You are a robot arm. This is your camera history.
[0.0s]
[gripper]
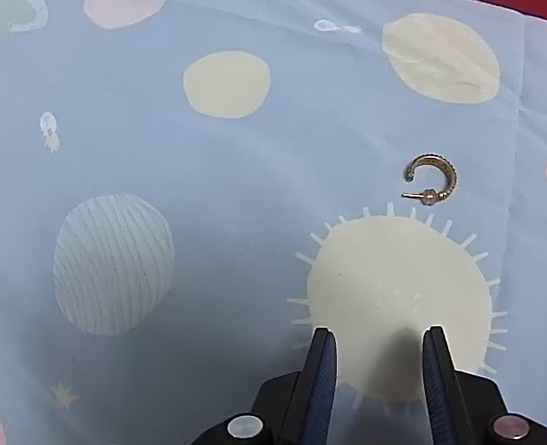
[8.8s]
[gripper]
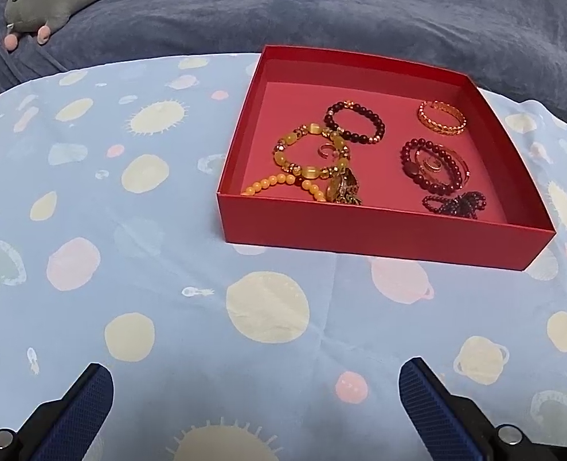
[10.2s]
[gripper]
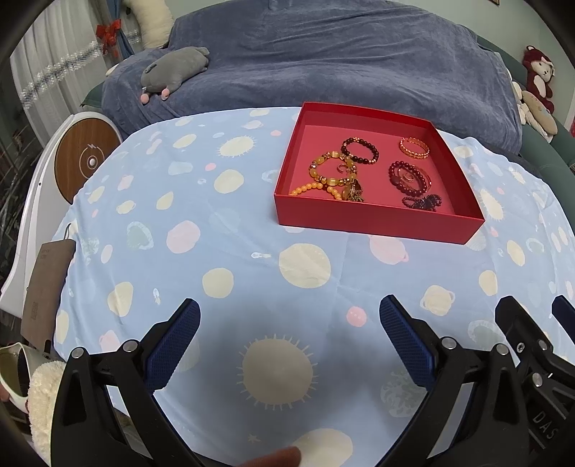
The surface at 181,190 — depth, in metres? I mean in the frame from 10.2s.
0.302
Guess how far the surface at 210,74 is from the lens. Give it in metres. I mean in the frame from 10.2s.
0.883
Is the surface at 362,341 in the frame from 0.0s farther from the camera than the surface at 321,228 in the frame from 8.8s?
no
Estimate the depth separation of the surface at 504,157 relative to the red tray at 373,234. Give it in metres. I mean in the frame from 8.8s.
0.055
